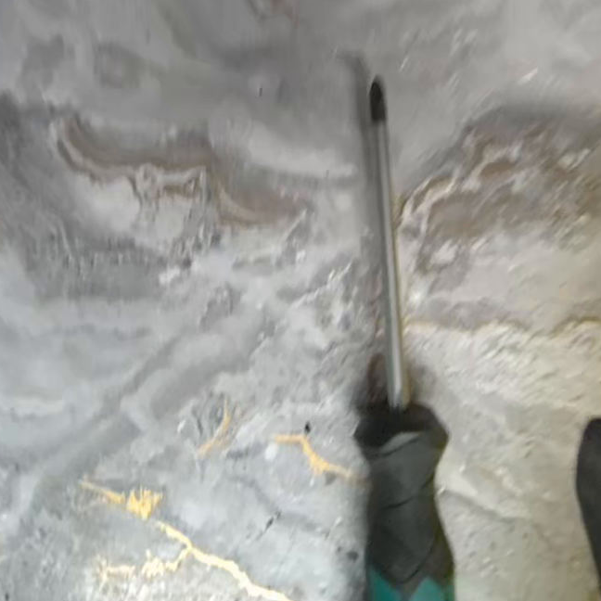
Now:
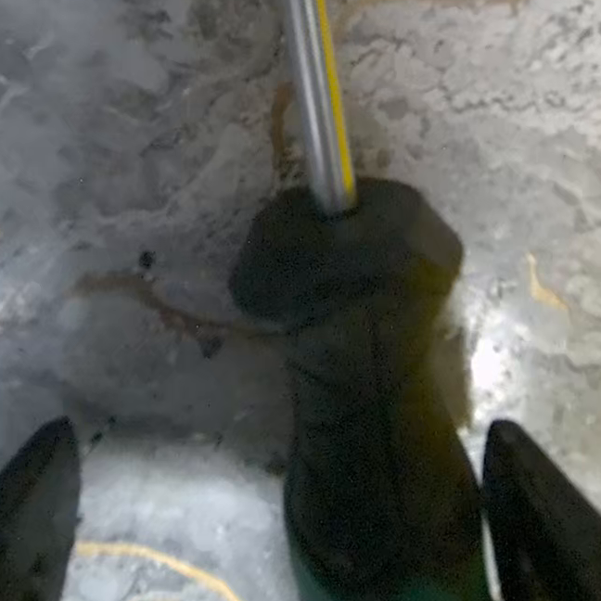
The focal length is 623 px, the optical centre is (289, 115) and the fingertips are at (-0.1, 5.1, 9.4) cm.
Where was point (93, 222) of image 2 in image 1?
[287, 406]
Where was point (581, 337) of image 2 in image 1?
[503, 501]
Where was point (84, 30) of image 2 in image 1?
[298, 319]
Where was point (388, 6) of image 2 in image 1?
[421, 325]
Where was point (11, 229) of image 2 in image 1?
[252, 405]
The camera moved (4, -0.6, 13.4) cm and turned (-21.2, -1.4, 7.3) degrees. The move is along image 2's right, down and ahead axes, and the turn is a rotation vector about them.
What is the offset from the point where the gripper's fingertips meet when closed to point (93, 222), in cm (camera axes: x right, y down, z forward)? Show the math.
In image 1: (287, 406)
Lens distortion: small
Without the rotation = (287, 406) rotated by (21.2, 1.4, -7.3) degrees = (322, 155)
Disparity in x = 322 − 93 = 229 px
Pixels from centre = 322 − 289 = 33 px
Depth = (focal length × move right − pixels from centre × move ahead) ÷ disparity = (623 × 4 − 33 × 13.4) ÷ 229 = (2492 − 442.2) ÷ 229 = 2049.8 ÷ 229 = 9.0 cm
Right of the camera = (x − centre x) × depth ÷ focal length = (93 − 289) × 9.0 ÷ 623 = -2.8 cm
Down from the camera = (y − centre y) × depth ÷ focal length = (222 − 115) × 9.0 ÷ 623 = 1.5 cm
Offset = (right, down, depth) − fingertips = (-2.8, 1.5, 9.0) − (-0.1, 5.1, 9.4) = (-2.7, -3.6, -0.4) cm
Is that point where the fingertips would close? no
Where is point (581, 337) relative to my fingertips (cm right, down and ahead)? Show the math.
In image 1: (503, 501)
Lens distortion: small, but non-square pixels can throw off triangulation
Depth ≈ 10.0 cm
Right of the camera ≈ 4.7 cm
Down from the camera ≈ 3.3 cm
Offset = (right, down, depth) − fingertips = (4.7, 3.3, 10.0) − (-0.1, 5.1, 9.4) = (4.8, -1.8, 0.6) cm
Is that point where the fingertips would close? maybe
